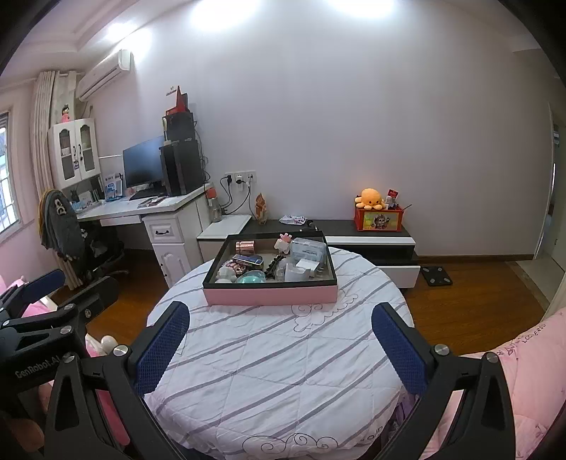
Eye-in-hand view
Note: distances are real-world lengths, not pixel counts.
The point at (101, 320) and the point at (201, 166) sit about 1.55 m from each other.
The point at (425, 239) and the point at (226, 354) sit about 1.85 m from each other.
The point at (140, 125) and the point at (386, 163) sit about 2.12 m from each other.
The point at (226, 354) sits 0.34 m from the camera.
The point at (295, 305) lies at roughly 0.44 m from the camera.
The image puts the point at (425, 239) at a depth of 1.58 m.
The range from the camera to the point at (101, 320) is 1.27 m.
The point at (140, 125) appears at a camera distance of 1.50 m.
